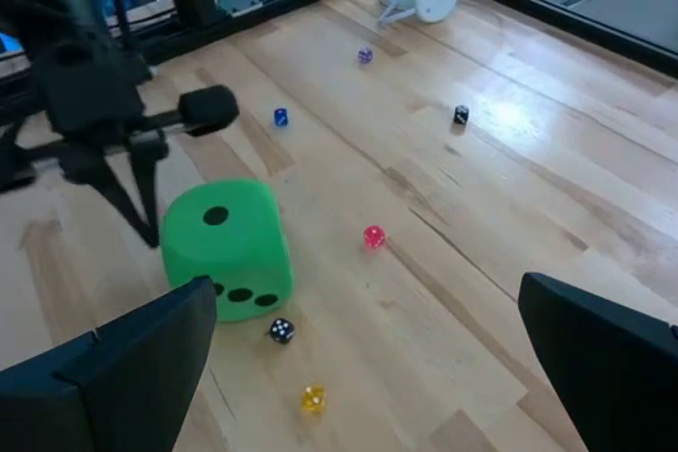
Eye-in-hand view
<question>Tell me the sideways offset of the bright green die seen at (223, 243) relative to the end effector.</question>
<answer>Left: 86 millimetres</answer>
<question>How far should I advance the hand so its fingertips are level with the bright green die seen at (223, 243)?</question>
<answer>About 153 millimetres</answer>
